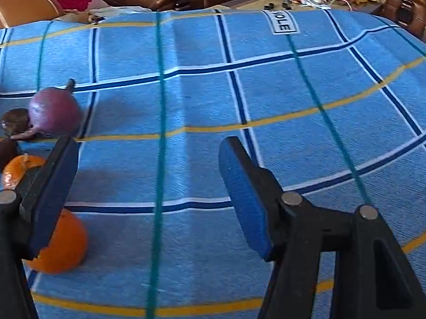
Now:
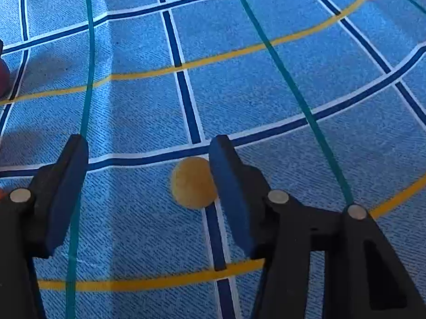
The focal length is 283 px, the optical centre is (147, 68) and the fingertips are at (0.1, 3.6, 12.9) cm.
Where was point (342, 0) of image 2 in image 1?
[384, 69]
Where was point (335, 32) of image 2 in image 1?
[377, 98]
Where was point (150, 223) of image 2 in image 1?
[225, 257]
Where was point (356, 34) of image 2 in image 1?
[394, 101]
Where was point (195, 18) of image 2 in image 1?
[258, 80]
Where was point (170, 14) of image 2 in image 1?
[235, 74]
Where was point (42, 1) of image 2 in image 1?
[114, 47]
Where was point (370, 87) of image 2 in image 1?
[404, 147]
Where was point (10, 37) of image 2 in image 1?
[78, 77]
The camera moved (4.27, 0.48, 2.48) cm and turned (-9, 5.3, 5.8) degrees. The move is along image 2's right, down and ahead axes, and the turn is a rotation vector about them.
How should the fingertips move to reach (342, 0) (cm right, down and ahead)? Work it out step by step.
Match in image 1: (384, 69)
Lens distortion: too large to triangulate
Depth by eye ≈ 21.3 cm
Right of the camera ≈ 18.3 cm
Down from the camera ≈ -6.4 cm
From the fingertips = (right, down, depth) - fingertips = (18.3, -6.4, 21.3) - (0.1, 3.6, 12.9) = (18.2, -10.0, 8.4) cm
Between the fingers? no
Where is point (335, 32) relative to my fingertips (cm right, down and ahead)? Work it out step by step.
Match in image 1: (377, 98)
Lens distortion: too large to triangulate
Depth by eye ≈ 20.1 cm
Right of the camera ≈ 16.1 cm
Down from the camera ≈ -3.1 cm
From the fingertips = (right, down, depth) - fingertips = (16.1, -3.1, 20.1) - (0.1, 3.6, 12.9) = (16.0, -6.7, 7.2) cm
Between the fingers? no
